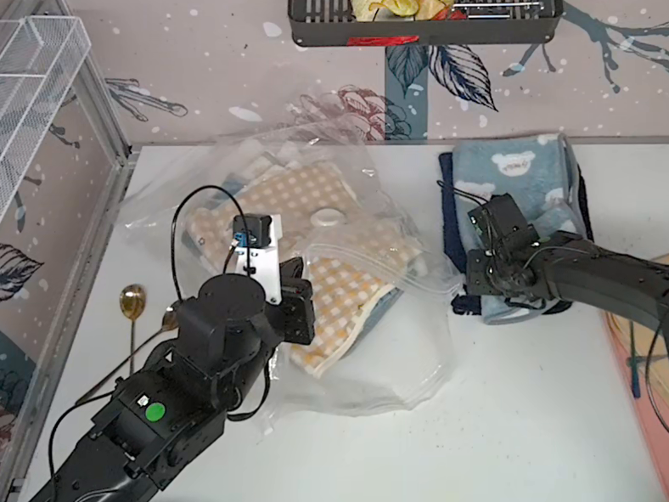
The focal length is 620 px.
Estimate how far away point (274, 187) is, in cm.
105.9
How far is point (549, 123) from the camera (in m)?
1.27
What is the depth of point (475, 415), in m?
0.89
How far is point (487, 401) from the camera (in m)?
0.90
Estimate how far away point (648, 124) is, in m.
1.26
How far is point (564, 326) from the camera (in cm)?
97.1
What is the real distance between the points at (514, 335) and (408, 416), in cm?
20.3
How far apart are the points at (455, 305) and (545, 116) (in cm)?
49.0
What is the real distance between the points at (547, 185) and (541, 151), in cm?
7.5
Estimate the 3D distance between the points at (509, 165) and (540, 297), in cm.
43.2
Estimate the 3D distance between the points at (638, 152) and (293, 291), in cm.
86.4
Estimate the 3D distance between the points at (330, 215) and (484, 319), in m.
0.29
